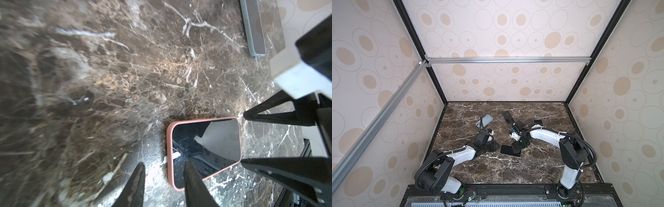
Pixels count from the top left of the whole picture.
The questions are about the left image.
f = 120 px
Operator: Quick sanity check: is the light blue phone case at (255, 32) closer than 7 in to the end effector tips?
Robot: no
